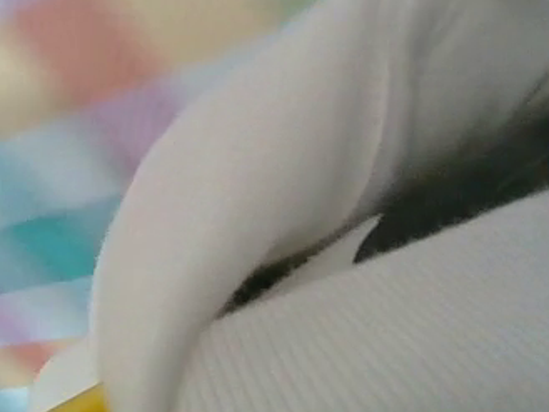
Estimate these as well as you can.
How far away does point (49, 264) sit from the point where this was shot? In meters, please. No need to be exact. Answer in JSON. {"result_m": 0.63}
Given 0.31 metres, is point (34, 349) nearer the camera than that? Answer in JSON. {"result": false}
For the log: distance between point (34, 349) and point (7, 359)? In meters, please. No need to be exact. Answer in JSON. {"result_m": 0.06}
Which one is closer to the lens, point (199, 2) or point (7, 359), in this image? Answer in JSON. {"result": "point (199, 2)"}
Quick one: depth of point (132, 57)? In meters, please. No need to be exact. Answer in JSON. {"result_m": 0.43}
